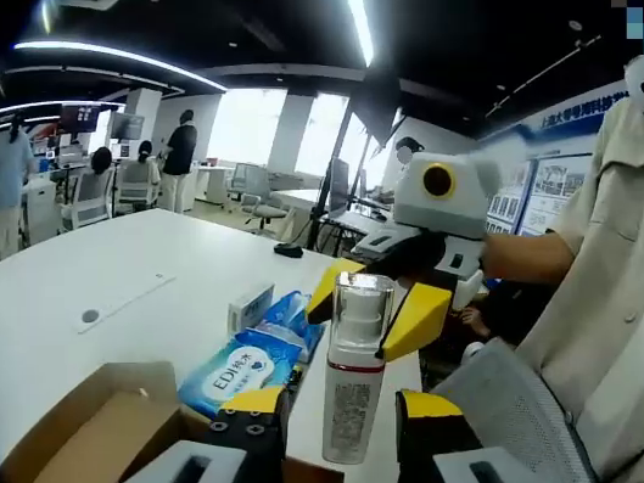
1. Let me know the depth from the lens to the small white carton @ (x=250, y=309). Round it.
16 in
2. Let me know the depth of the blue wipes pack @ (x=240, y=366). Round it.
11 in
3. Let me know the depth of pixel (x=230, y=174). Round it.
177 in
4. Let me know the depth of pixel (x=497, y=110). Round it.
102 in
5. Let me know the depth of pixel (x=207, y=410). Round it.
8 in
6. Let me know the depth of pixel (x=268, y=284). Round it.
19 in
